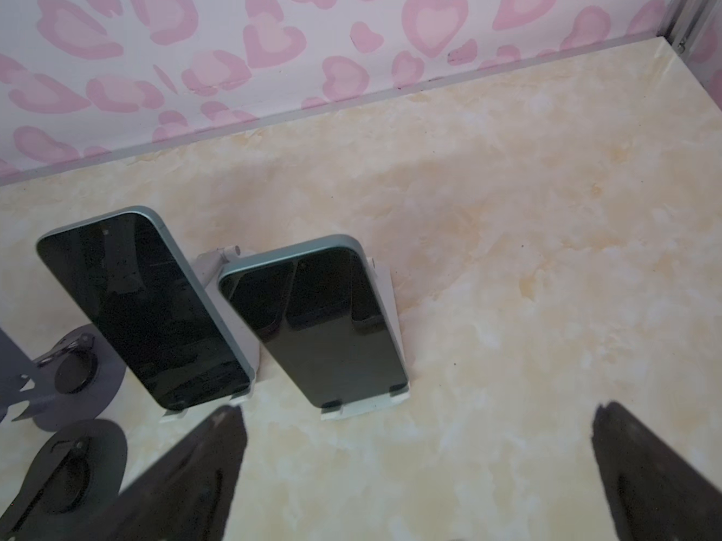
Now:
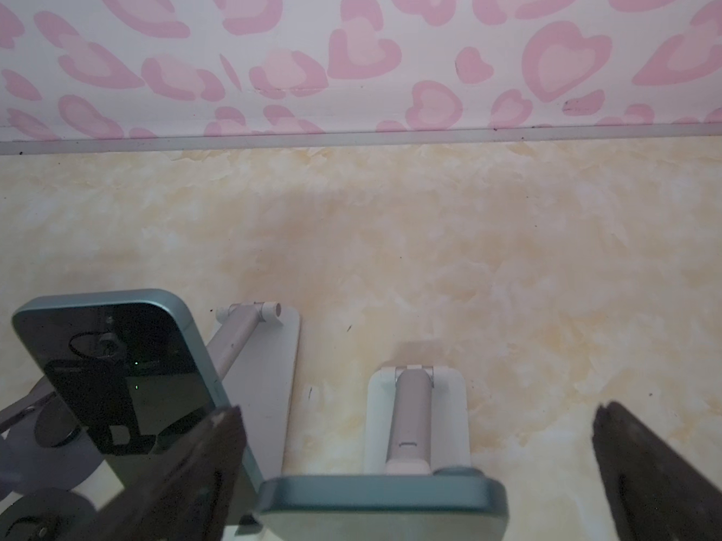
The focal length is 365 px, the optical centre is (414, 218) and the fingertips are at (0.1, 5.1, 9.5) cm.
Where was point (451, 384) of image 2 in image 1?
[379, 273]
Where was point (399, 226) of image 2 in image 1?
[328, 174]
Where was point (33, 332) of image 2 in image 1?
[59, 256]
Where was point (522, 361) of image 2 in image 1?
[431, 246]
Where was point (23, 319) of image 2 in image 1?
[49, 242]
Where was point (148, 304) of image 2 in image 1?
[135, 215]
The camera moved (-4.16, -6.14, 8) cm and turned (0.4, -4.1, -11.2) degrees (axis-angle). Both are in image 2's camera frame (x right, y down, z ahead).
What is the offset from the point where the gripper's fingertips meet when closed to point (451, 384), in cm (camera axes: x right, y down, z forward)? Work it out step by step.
In image 1: (379, 273)
Lens distortion: small
Corrected for the turn = (379, 273) rotated by (-0.4, 4.1, 11.2) degrees = (395, 270)
Parallax in y = 270 − 384 = -114 px
Pixels from centre = 270 − 218 = 52 px
Depth = (focal length × move down − pixels from centre × move ahead) / parallax = (365 × (-6.14) − 52 × 8) / (-114) = (-2241.1 − 416) / (-114) = -2657.1 / (-114) = 23.3 cm
Right of the camera ≈ 2.4 cm
Down from the camera ≈ 9.9 cm
From the fingertips = (right, down, depth) − fingertips = (2.4, 9.9, 23.3) − (0.1, 5.1, 9.5) = (2.3, 4.8, 13.8) cm
Between the fingers? no
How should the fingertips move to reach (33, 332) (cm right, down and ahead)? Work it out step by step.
In image 1: (59, 256)
Lens distortion: small
Corrected for the turn = (59, 256) rotated by (-0.4, 4.1, 11.2) degrees = (106, 193)
Parallax in y = 193 − 332 = -139 px
Pixels from centre = 193 − 218 = -25 px
Depth = (focal length × move down − pixels from centre × move ahead) / parallax = (365 × (-6.14) − (-25) × 8) / (-139) = (-2241.1 − (-200)) / (-139) = -2041.1 / (-139) = 14.7 cm
Right of the camera ≈ -15.4 cm
Down from the camera ≈ 4.3 cm
From the fingertips = (right, down, depth) − fingertips = (-15.4, 4.3, 14.7) − (0.1, 5.1, 9.5) = (-15.5, -0.8, 5.2) cm
Between the fingers? no
